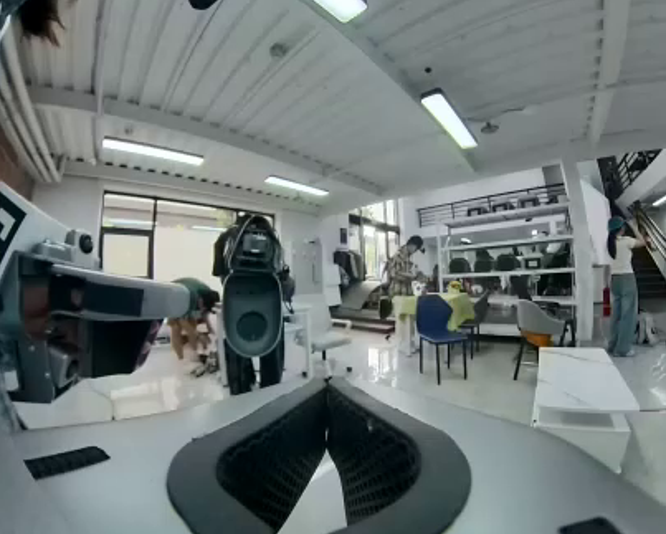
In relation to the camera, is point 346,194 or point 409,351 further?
point 346,194

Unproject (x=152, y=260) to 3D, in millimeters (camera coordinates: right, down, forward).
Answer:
(-3205, -106, 3878)

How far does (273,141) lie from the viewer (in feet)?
10.130

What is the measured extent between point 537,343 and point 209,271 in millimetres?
5054

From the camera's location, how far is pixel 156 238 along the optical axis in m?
3.935

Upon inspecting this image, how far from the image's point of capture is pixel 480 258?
3407 mm

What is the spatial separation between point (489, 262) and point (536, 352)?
136.9 cm

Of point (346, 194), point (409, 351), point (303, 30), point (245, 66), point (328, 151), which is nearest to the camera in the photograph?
point (303, 30)

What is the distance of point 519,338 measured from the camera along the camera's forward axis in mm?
3165

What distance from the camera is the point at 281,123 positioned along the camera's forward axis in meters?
2.700

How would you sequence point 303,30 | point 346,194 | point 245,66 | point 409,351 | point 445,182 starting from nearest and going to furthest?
point 303,30 < point 245,66 < point 409,351 < point 445,182 < point 346,194

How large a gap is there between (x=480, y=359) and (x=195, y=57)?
13.665ft

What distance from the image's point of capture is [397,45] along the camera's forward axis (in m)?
1.607

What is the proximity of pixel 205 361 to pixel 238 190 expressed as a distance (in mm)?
3354

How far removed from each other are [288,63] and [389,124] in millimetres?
1444

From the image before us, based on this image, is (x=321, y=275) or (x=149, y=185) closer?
(x=149, y=185)

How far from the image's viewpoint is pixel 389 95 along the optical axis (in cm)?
221.6

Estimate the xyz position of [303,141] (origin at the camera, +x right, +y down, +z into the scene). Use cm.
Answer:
(-39.3, -168.7, 312.9)

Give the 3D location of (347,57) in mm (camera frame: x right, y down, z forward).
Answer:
(136, -1773, 1742)

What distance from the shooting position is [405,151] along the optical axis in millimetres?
3430

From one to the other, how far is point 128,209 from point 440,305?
198.59 inches

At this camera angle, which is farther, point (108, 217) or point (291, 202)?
point (291, 202)

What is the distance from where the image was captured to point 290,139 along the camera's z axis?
307.6 cm
